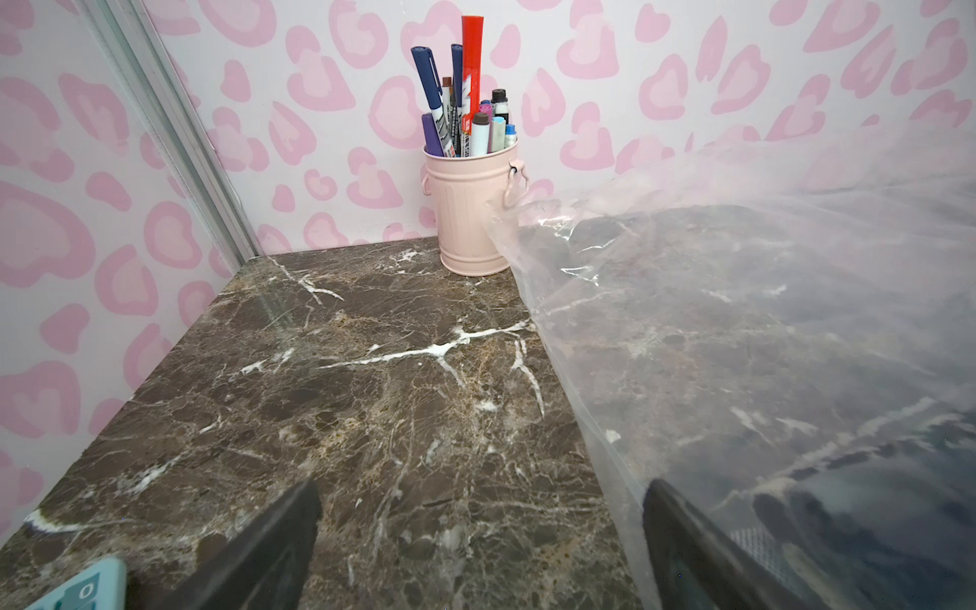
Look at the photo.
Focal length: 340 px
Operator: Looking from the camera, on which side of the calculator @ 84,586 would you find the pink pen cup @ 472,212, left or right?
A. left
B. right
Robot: B.
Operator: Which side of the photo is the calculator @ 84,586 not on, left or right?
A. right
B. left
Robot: A.
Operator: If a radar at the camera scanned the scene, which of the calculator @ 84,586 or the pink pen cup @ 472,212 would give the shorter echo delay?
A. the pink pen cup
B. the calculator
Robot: B.
